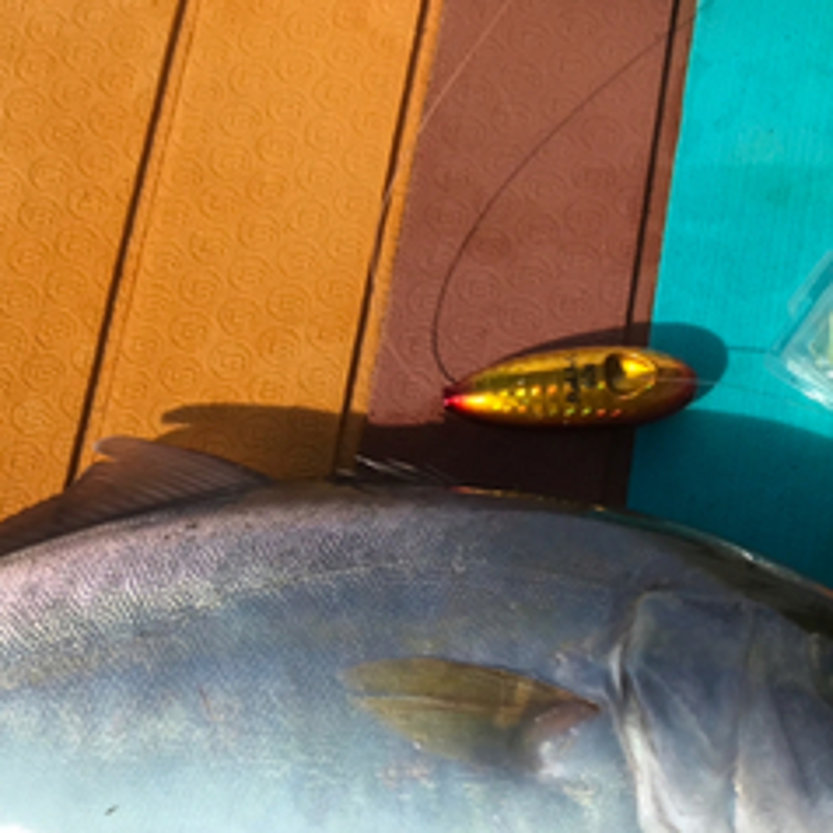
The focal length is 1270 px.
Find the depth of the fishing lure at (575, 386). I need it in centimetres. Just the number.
38
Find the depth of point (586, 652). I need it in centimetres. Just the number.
31
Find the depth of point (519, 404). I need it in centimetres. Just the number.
38
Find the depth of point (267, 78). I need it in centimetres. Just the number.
44
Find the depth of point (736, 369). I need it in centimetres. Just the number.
41
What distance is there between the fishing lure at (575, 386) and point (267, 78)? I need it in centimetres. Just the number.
16
